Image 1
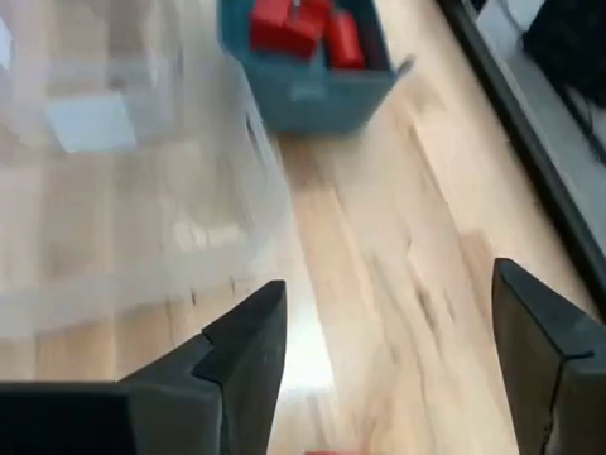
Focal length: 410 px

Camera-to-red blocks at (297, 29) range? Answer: about 37.8cm
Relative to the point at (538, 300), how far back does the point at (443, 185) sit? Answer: about 27.8cm
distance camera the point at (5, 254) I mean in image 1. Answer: about 27.3cm
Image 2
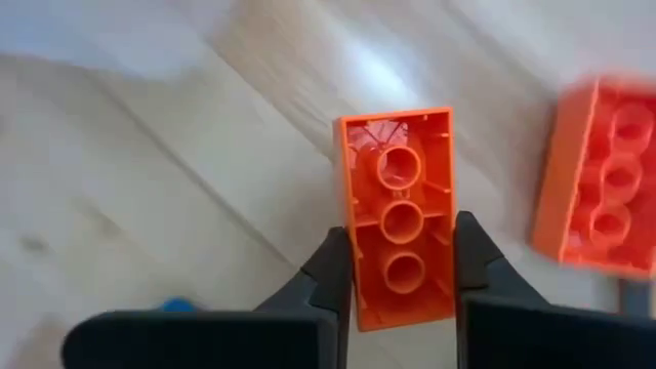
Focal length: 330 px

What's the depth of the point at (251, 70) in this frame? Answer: about 14.1cm
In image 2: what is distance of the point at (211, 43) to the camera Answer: about 14.2cm
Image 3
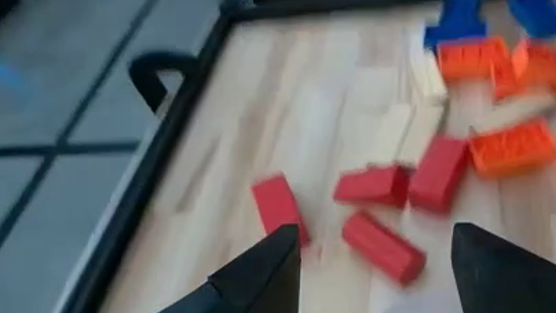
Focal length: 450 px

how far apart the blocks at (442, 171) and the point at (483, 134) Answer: about 5.5cm
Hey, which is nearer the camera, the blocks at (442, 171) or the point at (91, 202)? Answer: the blocks at (442, 171)
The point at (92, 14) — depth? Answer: about 289.8cm
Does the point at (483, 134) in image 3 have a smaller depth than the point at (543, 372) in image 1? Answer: no
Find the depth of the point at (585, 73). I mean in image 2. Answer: about 12.7cm
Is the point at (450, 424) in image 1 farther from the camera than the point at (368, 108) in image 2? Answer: yes
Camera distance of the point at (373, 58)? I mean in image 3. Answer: about 49.4cm
